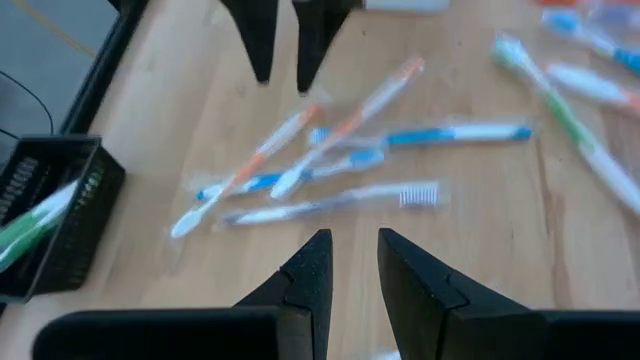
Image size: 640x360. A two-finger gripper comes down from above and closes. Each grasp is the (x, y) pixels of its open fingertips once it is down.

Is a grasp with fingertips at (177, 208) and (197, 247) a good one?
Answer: Yes

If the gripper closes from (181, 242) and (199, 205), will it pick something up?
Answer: No

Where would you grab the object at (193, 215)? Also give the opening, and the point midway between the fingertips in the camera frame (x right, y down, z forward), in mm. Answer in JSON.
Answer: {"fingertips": [[181, 209], [200, 235]], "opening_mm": 38, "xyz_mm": [-124, 36, 305]}

